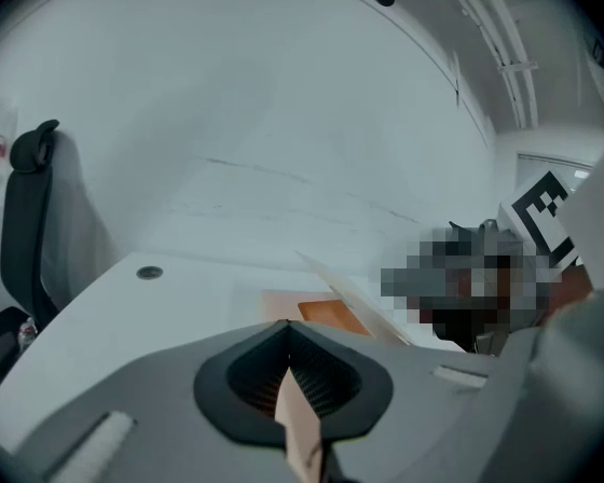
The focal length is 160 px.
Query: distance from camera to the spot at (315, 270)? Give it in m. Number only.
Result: 0.637
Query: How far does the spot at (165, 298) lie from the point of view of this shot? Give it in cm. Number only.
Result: 27.1
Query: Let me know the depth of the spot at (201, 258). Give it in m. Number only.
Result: 0.468
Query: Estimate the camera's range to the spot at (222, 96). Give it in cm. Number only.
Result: 35.2
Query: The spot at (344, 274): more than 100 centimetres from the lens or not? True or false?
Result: False.
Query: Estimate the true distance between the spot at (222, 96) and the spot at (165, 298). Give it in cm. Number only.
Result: 56.5
